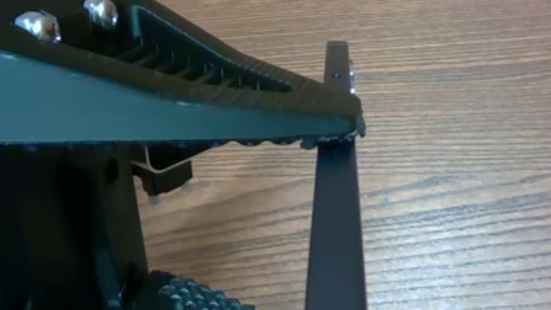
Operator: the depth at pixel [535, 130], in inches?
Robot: 13.6 in
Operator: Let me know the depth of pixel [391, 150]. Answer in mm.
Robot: 361 mm
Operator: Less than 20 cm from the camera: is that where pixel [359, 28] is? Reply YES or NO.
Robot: NO
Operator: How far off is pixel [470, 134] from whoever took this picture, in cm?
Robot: 35.3 cm
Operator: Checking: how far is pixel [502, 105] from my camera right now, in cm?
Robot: 35.8 cm
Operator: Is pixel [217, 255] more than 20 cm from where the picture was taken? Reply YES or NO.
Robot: YES
